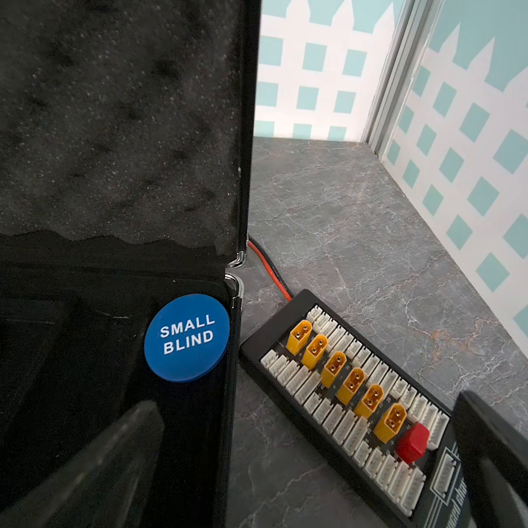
How far away from the viewer does the connector board located at (358,409) sit? Report lengths in metres. Round it. 0.19
How far away from the viewer does the black case located at (67,299) sit? Report lengths in metres. Round it. 0.19
sideways offset the black case located at (67,299) vs gripper
Report lengths in metres. Round it. Use signs: + is right. -0.15
Which way is the connector board located at (358,409) from the fingertips, left or right, and how far? Report lengths in metres. Round it. Use signs: + is right. 0.04
